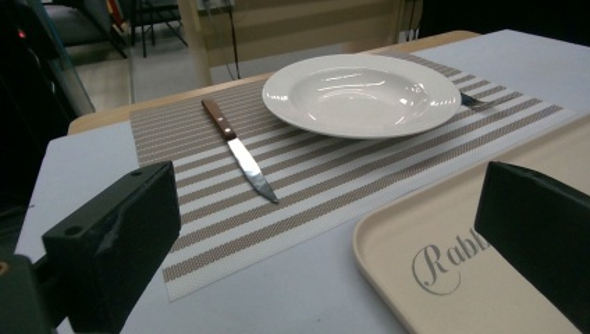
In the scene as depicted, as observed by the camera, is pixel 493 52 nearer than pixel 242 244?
No

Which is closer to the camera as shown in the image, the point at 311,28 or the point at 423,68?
the point at 423,68

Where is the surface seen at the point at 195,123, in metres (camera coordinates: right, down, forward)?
(-0.119, -0.053, 0.362)

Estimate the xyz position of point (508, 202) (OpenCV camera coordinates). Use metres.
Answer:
(0.060, 0.010, 0.084)

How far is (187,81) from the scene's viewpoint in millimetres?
2275

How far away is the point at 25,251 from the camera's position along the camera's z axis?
0.729 feet

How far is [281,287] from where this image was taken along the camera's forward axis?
0.192 m

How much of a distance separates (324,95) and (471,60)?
283mm

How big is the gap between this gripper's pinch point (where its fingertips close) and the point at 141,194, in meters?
0.061

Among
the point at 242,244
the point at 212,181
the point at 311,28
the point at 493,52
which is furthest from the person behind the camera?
the point at 311,28

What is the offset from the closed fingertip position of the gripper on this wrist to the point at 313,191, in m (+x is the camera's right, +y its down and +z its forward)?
(0.006, 0.019, 0.148)

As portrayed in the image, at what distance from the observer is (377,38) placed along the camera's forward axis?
1904mm

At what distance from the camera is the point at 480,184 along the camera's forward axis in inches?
9.88

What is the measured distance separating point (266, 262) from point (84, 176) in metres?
0.209

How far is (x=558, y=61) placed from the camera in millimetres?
467

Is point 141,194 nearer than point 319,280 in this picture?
Yes

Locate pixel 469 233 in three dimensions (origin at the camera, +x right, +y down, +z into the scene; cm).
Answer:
(12.5, 4.7, 21.4)

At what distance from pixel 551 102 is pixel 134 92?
92.77 inches

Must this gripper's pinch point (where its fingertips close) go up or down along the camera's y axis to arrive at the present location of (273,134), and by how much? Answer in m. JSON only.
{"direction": "up", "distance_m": 0.038}

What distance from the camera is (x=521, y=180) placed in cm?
7.9

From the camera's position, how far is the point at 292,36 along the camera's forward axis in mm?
1613

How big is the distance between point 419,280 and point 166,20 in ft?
11.438

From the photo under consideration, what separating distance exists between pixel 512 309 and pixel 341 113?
239mm

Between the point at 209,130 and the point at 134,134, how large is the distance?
88mm

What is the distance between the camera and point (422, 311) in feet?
0.569

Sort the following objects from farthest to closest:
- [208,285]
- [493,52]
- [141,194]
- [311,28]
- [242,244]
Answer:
1. [311,28]
2. [493,52]
3. [242,244]
4. [208,285]
5. [141,194]

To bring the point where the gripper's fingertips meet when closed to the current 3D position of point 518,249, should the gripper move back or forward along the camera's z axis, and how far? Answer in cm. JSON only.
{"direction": "back", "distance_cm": 3.0}
